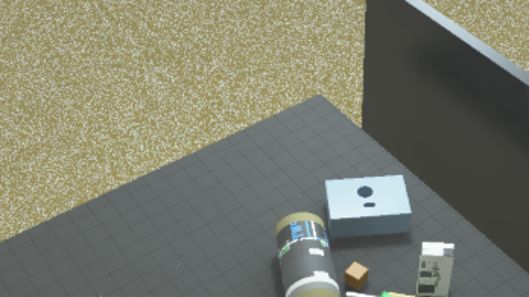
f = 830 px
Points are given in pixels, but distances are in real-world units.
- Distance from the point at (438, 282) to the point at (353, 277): 112 mm
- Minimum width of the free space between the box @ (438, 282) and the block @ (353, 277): 67 mm
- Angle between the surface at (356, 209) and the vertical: 88°
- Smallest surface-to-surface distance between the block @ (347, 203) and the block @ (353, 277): 64 mm
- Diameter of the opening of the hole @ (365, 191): 23 mm
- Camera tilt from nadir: 48°
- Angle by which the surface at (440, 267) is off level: 90°
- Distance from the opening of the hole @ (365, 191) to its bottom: 16 mm
